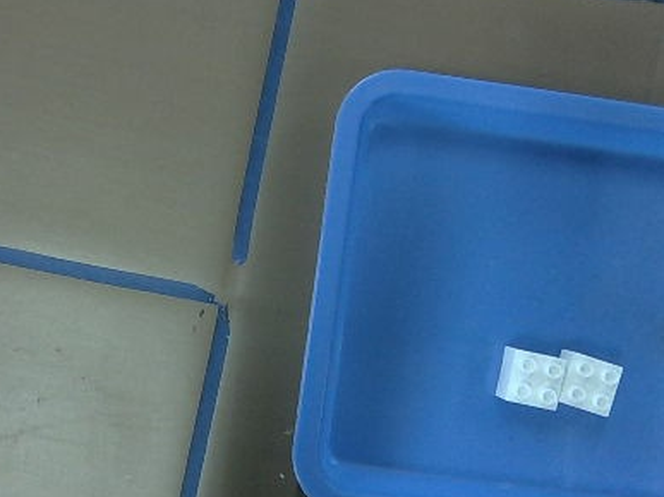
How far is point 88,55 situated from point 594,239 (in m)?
0.335

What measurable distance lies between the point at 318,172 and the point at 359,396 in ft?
0.465

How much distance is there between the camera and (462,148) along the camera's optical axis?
50.6cm

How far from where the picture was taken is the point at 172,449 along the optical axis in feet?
1.581

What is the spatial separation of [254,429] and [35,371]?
13.9cm

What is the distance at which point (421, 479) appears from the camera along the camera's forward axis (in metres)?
0.497

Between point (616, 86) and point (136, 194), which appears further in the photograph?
point (616, 86)

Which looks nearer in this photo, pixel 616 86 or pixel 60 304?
pixel 60 304

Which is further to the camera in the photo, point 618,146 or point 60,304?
point 618,146

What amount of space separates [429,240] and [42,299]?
9.53 inches

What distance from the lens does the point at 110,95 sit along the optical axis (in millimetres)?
481

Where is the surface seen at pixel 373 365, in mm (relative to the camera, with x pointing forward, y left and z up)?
(497, -25, -73)

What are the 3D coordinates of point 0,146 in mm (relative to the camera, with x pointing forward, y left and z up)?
(472, 202, 63)

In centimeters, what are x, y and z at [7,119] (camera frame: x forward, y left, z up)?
(47.3, 19.8, 7.9)

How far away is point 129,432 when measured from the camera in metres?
0.479

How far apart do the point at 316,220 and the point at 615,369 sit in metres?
0.202

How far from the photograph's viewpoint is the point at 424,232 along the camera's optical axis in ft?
1.650

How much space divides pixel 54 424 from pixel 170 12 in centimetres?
26.3

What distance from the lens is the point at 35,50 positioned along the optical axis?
47.6 centimetres

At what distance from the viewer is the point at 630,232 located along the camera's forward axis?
51.9cm

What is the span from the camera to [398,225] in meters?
0.501
